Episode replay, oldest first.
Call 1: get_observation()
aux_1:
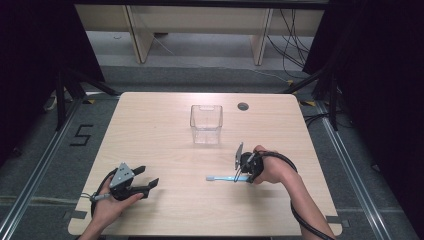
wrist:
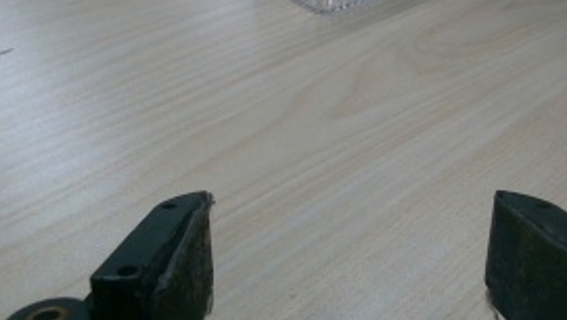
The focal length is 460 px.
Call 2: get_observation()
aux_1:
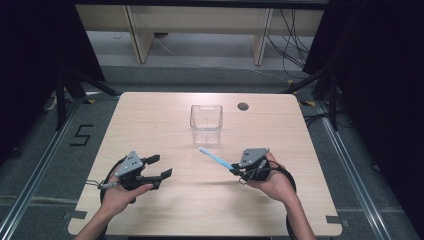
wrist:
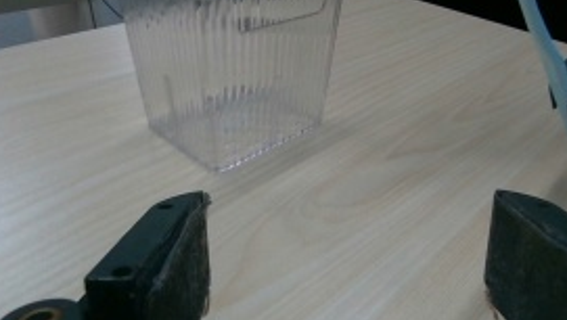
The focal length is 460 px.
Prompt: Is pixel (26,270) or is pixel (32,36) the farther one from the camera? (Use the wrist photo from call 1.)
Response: Pixel (32,36).

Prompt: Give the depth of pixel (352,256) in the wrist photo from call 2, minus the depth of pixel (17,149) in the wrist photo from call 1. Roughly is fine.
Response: 4 cm.

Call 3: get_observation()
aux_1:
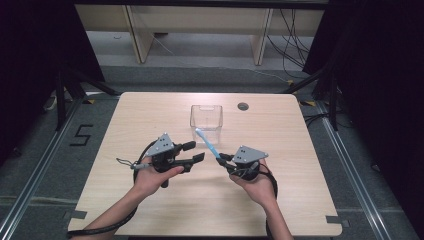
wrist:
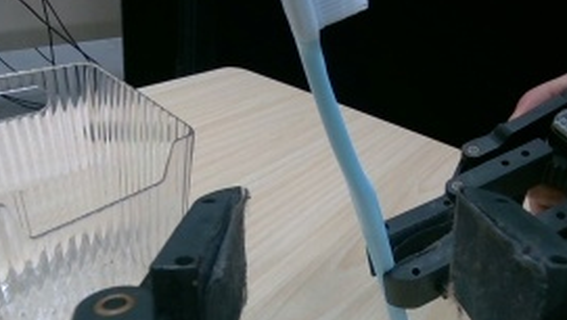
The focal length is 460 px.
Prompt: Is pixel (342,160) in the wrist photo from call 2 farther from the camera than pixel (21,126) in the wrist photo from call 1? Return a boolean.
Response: True

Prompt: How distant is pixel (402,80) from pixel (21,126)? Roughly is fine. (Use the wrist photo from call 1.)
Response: 17 cm.

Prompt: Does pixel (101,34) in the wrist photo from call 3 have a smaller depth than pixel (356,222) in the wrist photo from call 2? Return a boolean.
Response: False

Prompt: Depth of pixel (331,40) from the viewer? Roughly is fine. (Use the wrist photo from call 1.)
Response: 25 cm.

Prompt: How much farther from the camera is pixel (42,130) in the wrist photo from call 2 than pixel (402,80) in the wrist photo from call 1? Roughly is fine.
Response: 9 cm.

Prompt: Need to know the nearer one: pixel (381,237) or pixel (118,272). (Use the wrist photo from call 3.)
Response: Pixel (381,237).

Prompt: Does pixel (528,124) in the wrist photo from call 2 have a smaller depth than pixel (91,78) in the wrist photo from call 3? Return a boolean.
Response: False

